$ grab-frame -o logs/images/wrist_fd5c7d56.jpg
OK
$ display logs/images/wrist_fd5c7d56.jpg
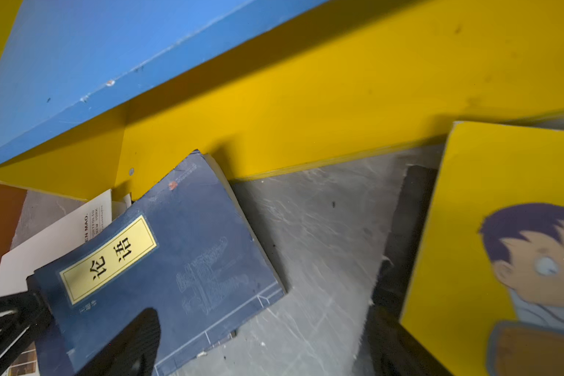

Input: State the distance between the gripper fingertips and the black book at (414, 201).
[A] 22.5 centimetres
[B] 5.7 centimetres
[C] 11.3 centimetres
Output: C
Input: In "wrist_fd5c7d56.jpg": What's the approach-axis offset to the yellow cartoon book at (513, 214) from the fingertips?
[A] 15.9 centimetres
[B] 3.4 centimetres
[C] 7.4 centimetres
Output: B
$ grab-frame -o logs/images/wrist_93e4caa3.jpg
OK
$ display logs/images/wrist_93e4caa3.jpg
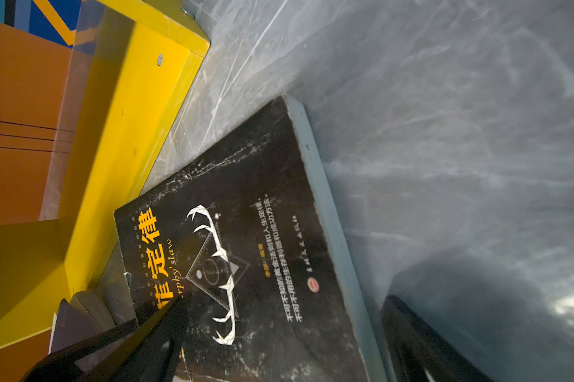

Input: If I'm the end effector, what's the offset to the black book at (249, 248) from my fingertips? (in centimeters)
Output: 1.8 centimetres left, 0.2 centimetres up, 3.4 centimetres forward
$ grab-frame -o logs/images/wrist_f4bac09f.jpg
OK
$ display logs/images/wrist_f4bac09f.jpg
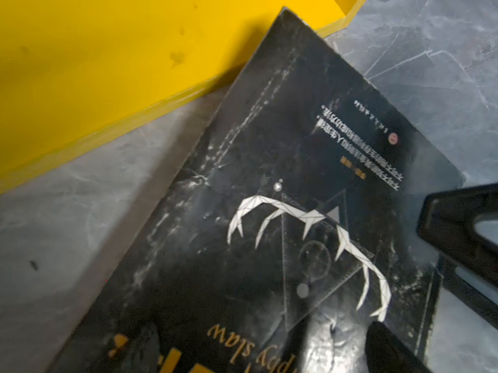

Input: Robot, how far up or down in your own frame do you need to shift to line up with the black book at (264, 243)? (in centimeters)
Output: 1.7 centimetres up
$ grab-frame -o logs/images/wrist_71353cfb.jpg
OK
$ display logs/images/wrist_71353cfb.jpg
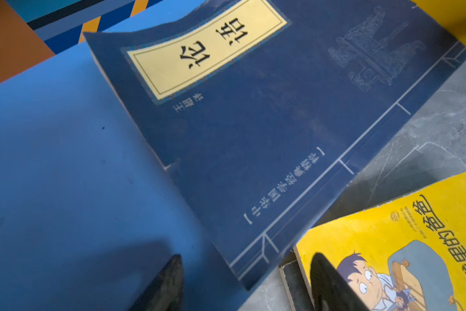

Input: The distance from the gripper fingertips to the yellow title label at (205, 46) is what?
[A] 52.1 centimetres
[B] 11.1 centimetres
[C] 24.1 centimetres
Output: B
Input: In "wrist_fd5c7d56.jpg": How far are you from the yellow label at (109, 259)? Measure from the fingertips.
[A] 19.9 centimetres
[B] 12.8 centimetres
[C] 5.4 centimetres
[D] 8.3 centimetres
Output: A
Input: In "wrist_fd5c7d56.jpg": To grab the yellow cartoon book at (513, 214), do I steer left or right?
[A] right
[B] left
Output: A
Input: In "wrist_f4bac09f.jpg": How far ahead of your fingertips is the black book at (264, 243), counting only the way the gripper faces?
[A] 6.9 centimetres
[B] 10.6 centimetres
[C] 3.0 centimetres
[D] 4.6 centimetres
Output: C
